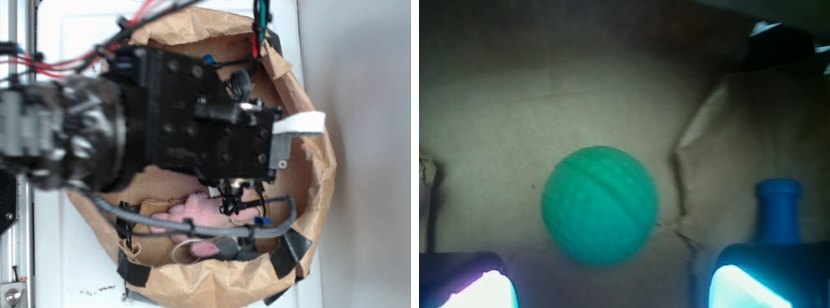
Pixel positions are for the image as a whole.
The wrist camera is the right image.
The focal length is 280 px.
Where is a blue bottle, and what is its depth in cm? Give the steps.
Location: (778, 207)
Endpoints: (758, 211), (798, 211)
Apparent size = 798 - 758 = 40 px
Physical size ≈ 1.7 cm
Depth = focal length × physical size / apparent size = 280 × 1.7 / 40 = 11.9 cm
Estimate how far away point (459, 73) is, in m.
0.114
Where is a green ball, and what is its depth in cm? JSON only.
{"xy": [598, 205], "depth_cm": 8.8}
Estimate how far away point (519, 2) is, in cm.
10.3
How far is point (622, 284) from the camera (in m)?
0.117
